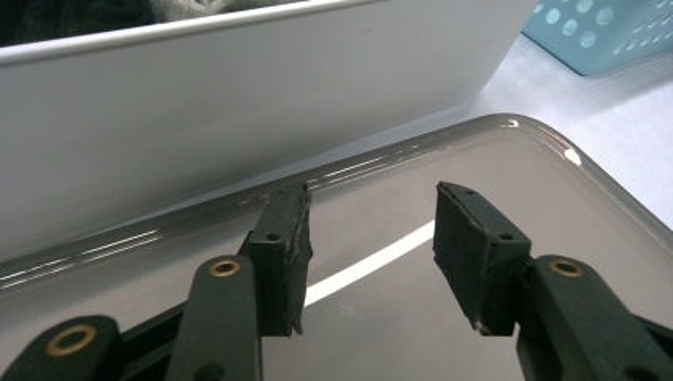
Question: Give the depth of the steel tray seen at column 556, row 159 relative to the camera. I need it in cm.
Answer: Roughly 18.4 centimeters

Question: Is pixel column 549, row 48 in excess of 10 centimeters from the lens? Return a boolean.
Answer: True

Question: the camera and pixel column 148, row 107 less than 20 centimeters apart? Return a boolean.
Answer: True

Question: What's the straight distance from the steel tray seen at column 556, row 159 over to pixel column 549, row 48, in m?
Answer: Roughly 0.114 meters

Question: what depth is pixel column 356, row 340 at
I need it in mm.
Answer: Roughly 120 millimeters

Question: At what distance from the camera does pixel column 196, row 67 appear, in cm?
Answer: Roughly 9.4 centimeters

